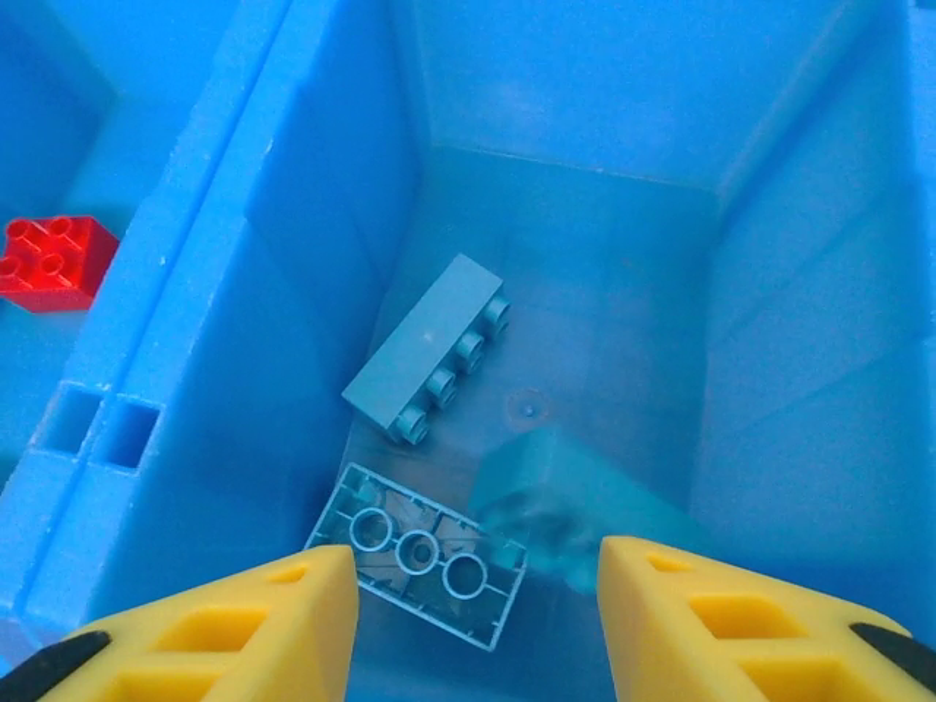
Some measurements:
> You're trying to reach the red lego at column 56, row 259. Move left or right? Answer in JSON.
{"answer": "left"}
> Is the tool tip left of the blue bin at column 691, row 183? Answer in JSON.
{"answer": true}
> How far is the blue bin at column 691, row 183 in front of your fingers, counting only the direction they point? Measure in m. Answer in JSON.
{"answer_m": 0.170}
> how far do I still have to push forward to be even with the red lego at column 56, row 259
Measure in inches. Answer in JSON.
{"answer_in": 5.6}
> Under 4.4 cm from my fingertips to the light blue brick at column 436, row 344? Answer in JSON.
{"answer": false}
